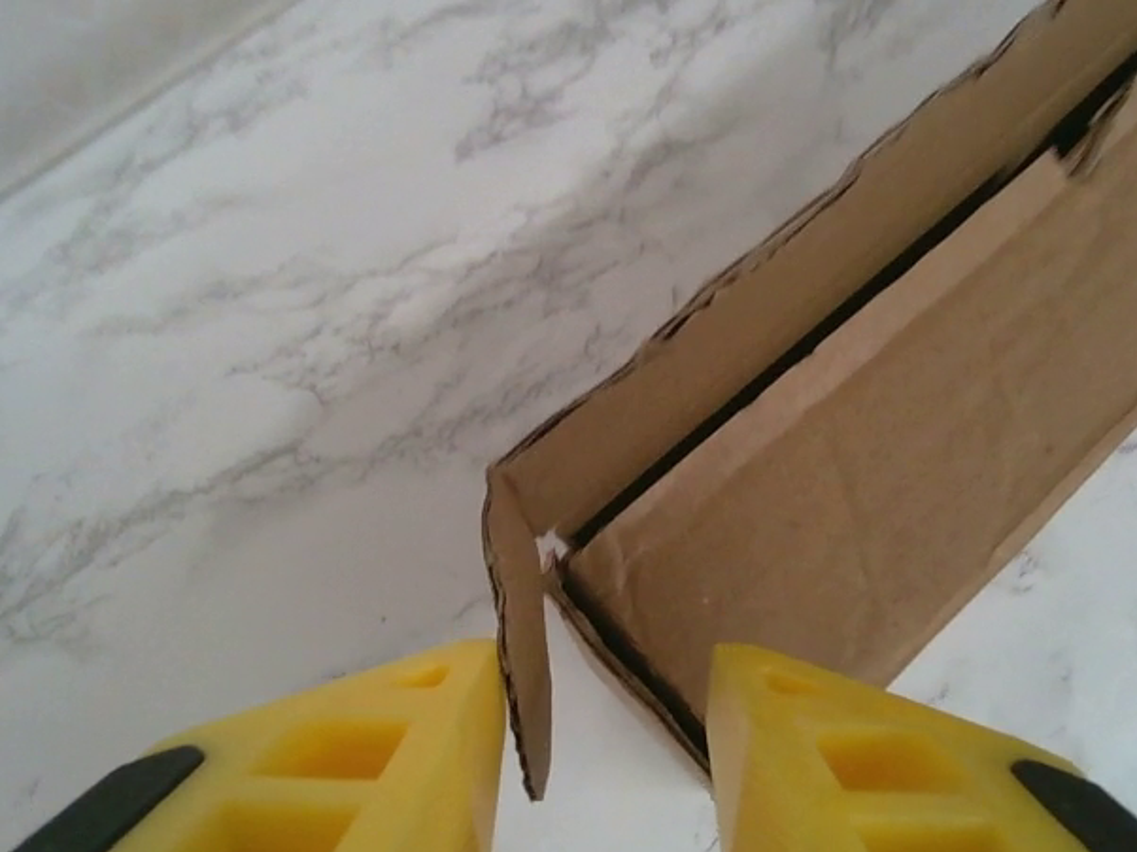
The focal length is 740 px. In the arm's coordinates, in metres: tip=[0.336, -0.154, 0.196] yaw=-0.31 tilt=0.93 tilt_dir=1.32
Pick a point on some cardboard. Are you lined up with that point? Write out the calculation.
Cardboard: pixel (862, 416)
Where the gripper would land if lowered straight down: (653, 740)
Gap right in the image ≈ 0.043 m
Gap up in the image ≈ 0.046 m
Image right, in the arm's axes = (cos(yaw), sin(yaw)) = (cos(-0.31), sin(-0.31)) = (0.952, -0.305)
Image up, in the arm's axes = (-sin(yaw), cos(yaw)) = (0.305, 0.952)
Move = gap right × image right + gap up × image up = 0.043 × (0.952, -0.305) + 0.046 × (0.305, 0.952) = (0.055, 0.031) m
New position = tip + move = (0.336, -0.154) + (0.055, 0.031) = (0.391, -0.123) m
Distance to move = √(0.055² + 0.031²) = 0.063 m
Lined up (within 0.02 m)? 0.063 ≥ 0.02, so no
